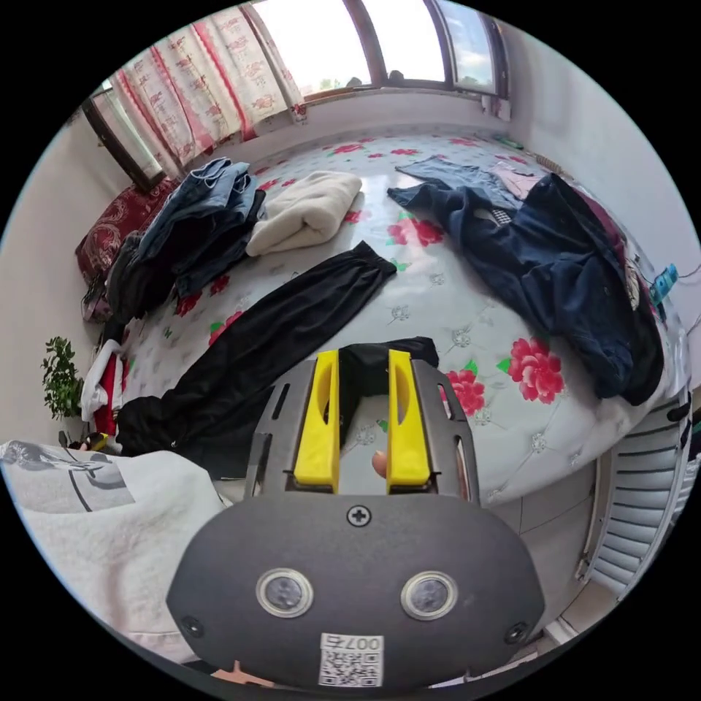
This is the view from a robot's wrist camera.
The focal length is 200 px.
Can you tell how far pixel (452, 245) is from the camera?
Close to 43.5cm.

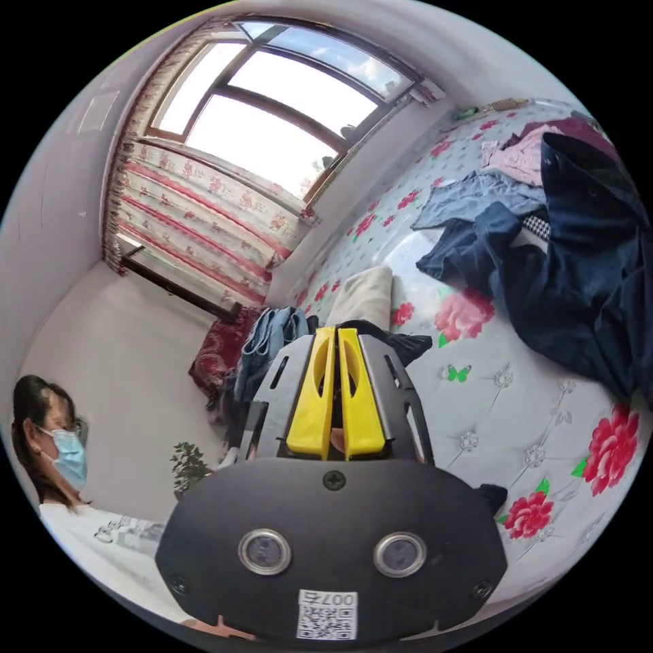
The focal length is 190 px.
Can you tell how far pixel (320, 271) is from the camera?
Close to 149.4cm.

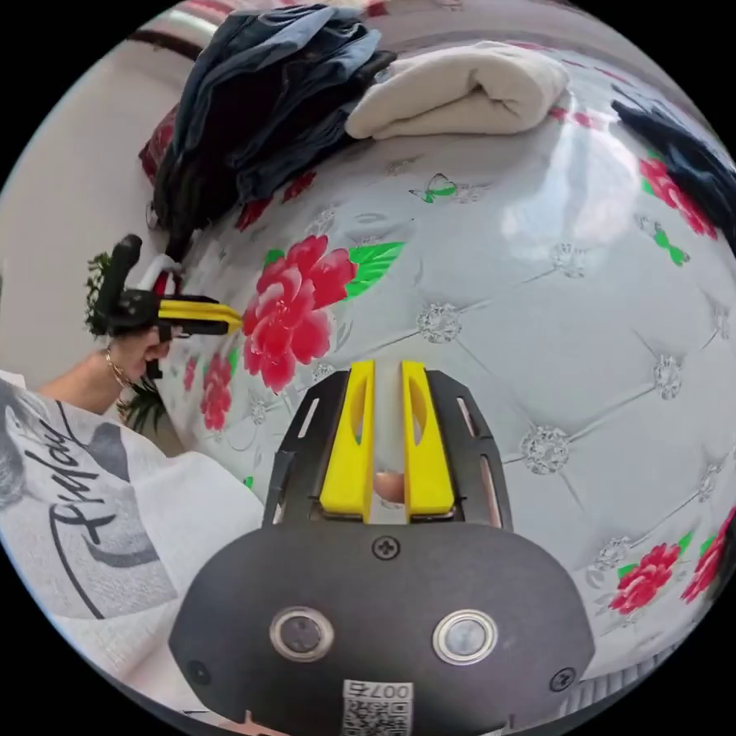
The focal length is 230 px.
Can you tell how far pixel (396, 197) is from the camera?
Close to 22.5cm.

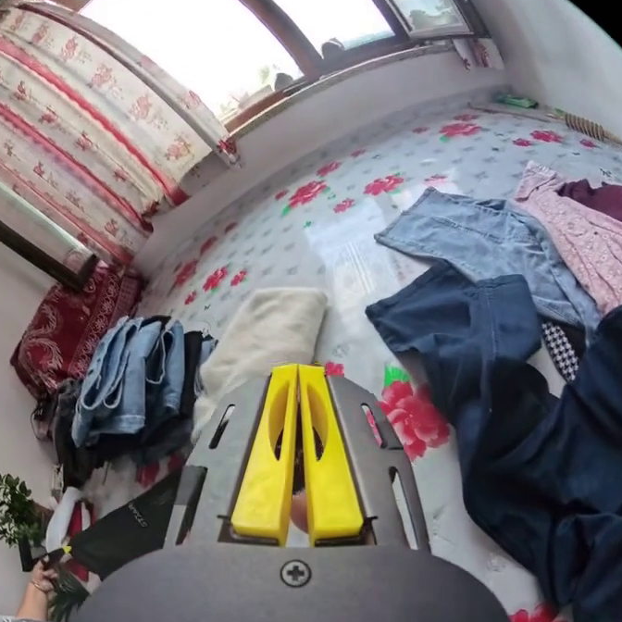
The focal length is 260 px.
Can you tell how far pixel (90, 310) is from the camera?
Close to 130.2cm.

